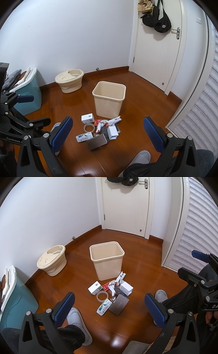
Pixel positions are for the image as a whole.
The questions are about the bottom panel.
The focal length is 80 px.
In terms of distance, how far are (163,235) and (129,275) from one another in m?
0.968

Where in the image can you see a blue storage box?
[14,299]

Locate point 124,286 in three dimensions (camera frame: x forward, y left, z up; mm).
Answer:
(597, -120, -133)

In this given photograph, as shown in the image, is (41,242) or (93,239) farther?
(93,239)

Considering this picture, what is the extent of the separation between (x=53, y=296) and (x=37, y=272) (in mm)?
448

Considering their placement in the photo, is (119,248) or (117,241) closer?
(119,248)

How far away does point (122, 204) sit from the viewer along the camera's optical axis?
1.054 m

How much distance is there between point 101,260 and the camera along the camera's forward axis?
21.51 inches

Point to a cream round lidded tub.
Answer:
(52, 260)

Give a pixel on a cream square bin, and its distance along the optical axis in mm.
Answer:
(107, 259), 565 mm

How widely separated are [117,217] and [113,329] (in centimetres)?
156.8

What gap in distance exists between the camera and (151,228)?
3.648ft

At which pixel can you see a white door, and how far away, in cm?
(125, 204), 104.0 cm

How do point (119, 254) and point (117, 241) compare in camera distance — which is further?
point (117, 241)

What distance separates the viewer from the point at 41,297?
2.007ft

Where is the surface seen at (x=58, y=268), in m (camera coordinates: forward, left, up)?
(0.779, 0.532, -0.003)

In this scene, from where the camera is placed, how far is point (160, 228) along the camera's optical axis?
3.342 feet

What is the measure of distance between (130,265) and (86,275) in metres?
0.449

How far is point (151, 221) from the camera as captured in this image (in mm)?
1031

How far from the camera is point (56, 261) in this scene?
706 millimetres

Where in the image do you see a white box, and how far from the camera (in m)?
(94,287), 0.620 m

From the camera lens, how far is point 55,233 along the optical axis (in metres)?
0.856

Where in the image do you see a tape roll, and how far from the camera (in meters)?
(102, 296), 0.633 meters
